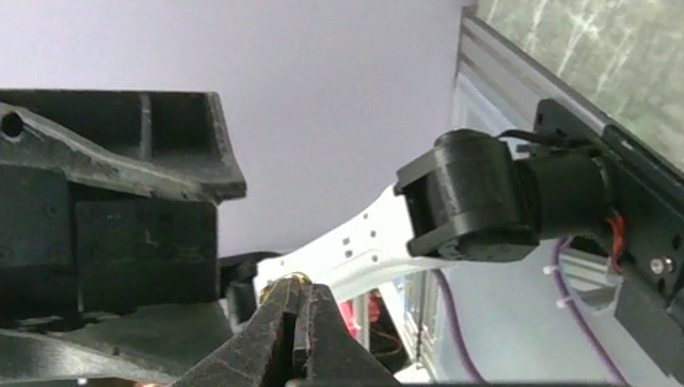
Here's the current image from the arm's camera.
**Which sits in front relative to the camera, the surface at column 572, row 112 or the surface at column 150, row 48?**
the surface at column 572, row 112

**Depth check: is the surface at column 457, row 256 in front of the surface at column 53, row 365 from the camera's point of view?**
no

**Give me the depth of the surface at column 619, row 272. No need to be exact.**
approximately 46 cm

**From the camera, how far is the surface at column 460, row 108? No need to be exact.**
approximately 74 cm

